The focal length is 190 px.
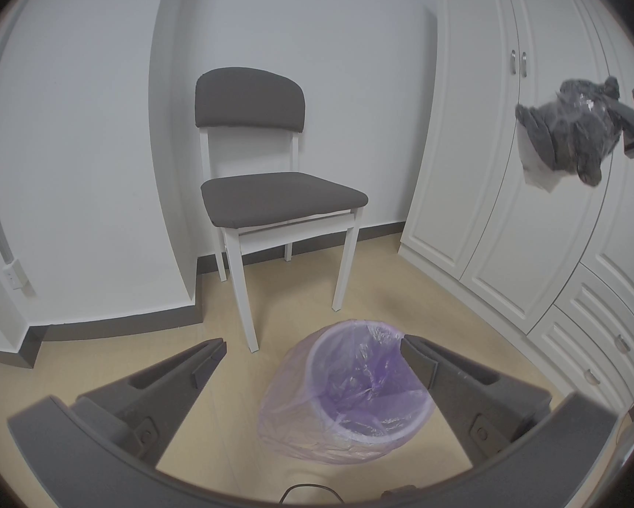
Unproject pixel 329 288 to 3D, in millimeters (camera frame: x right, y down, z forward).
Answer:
(52, 147, 809)

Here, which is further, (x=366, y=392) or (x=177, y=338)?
(x=177, y=338)

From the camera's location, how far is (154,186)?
1.089 ft

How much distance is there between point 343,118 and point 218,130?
0.531 metres

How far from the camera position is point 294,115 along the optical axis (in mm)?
582

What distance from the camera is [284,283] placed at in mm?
805

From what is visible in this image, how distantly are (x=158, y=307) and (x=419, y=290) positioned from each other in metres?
1.047

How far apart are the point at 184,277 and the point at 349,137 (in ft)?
2.873

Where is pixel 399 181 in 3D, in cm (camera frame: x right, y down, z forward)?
(52.6, -45.3, 110.9)

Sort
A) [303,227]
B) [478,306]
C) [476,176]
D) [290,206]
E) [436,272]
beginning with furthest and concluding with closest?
[436,272]
[478,306]
[476,176]
[303,227]
[290,206]

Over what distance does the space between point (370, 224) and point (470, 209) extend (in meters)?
0.598

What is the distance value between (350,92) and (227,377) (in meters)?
1.150

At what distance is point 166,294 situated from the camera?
0.471 meters

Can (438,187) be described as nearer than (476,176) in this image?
No

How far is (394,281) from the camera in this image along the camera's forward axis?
2.903 ft

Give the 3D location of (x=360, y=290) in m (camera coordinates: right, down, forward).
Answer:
(0.191, 0.160, 0.814)

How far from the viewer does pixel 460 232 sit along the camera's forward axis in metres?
0.734

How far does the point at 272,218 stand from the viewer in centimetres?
32.6

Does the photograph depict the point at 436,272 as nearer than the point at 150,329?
No

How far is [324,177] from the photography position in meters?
0.849

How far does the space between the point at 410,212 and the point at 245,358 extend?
1000 millimetres

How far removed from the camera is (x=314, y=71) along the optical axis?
1.842 ft

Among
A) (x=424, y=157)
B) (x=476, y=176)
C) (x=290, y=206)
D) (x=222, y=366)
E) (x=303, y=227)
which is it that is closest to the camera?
(x=290, y=206)
